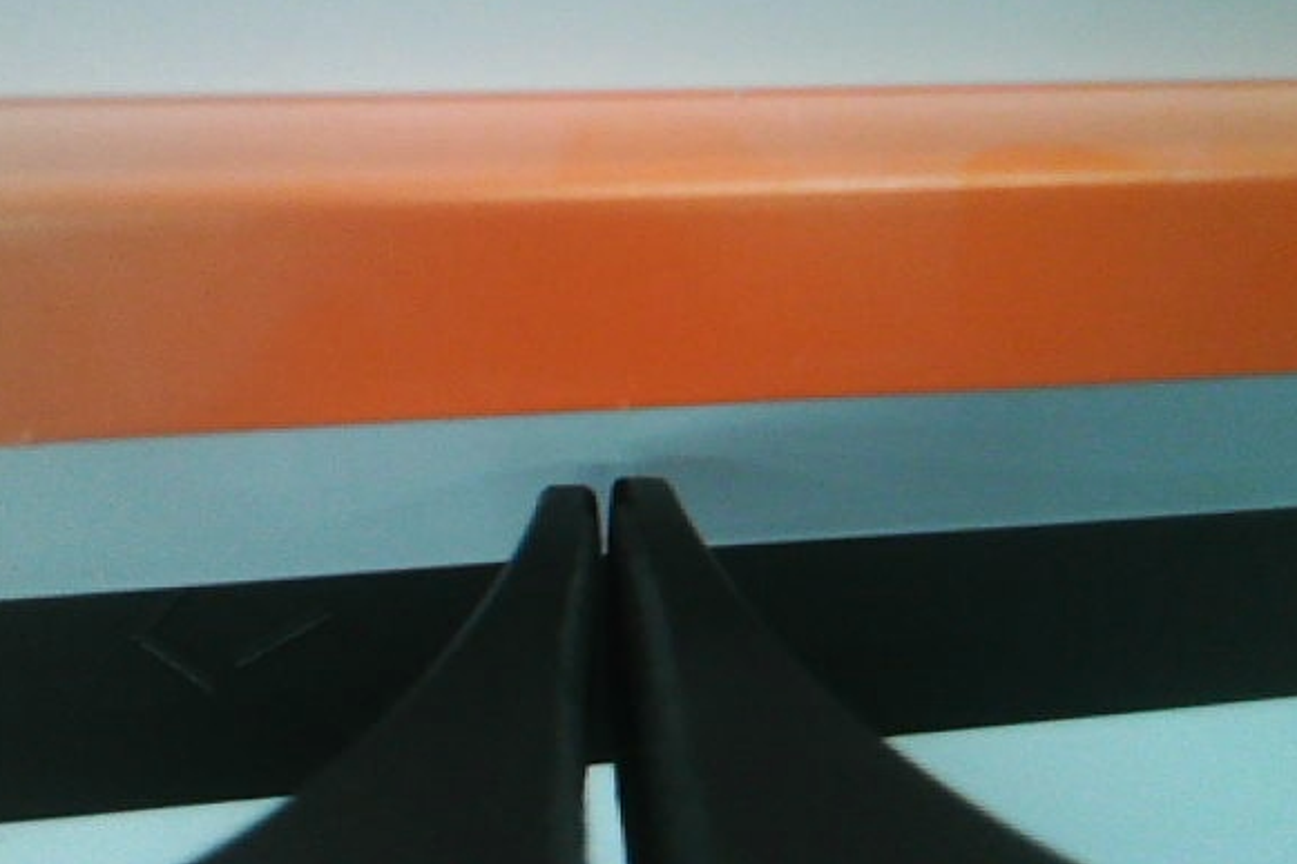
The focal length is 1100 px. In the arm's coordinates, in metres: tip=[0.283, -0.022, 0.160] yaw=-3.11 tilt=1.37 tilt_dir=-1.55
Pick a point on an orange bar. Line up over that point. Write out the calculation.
Orange bar: at (628, 253)
Spot straight below the gripper: (609, 563)
Gap right in the picture ~ 0.000 m
Gap up in the picture ~ -0.002 m
Picture right, in the arm's axes = (cos(yaw), sin(yaw)) = (cos(-3.11), sin(-3.11)) = (-1.000, -0.032)
Picture up, in the arm's axes = (-sin(yaw), cos(yaw)) = (0.032, -1.000)
Move = gap right * picture right + gap up * picture up = 0.000 * (-1.000, -0.032) + (-0.002) * (0.032, -1.000) = (0.000, 0.002) m
Target = tip + move = (0.283, -0.022) + (0.000, 0.002) = (0.283, -0.020) m
Length of the move = sqrt(0.000**2 + 0.002**2) = 0.002 m
Lined up already (within 0.02 m)? 0.002 < 0.02, so yes
